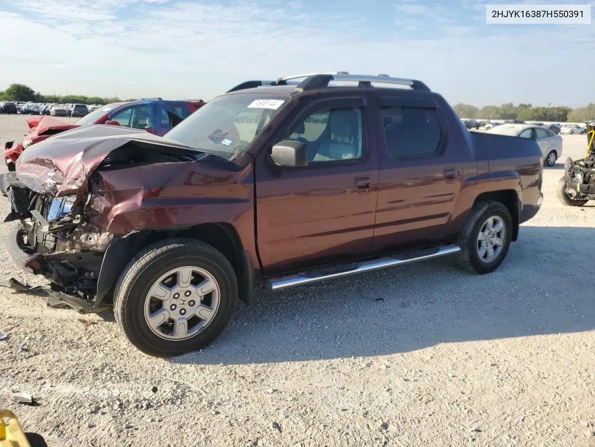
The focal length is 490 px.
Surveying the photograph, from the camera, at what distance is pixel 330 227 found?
4.12 meters

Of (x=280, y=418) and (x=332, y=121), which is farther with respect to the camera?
(x=332, y=121)

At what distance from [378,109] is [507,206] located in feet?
7.55

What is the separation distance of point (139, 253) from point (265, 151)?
120 centimetres

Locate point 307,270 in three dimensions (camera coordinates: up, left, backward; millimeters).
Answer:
(-399, -85, -4133)

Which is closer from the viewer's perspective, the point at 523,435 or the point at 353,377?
the point at 523,435

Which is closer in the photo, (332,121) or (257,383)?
(257,383)

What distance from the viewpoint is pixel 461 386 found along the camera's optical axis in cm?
329

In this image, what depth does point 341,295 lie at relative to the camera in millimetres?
4754

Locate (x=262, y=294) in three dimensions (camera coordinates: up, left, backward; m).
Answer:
(-0.69, 0.34, -4.73)

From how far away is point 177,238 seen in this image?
3525 millimetres

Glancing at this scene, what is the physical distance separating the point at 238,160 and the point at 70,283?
1498mm

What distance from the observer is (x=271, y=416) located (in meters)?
2.89

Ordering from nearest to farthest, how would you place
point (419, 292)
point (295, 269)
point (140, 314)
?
1. point (140, 314)
2. point (295, 269)
3. point (419, 292)

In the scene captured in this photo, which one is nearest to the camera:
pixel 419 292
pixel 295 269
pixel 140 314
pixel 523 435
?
pixel 523 435

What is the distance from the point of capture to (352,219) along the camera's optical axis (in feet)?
13.9

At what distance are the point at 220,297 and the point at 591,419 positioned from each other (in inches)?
99.4

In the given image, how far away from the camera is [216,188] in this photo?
3531mm

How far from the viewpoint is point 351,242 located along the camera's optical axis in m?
4.33

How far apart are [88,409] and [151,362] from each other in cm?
63

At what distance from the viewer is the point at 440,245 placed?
17.0 feet

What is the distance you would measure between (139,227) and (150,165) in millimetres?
439

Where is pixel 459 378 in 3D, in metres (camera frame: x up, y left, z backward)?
(-1.07, -1.12, -3.39)
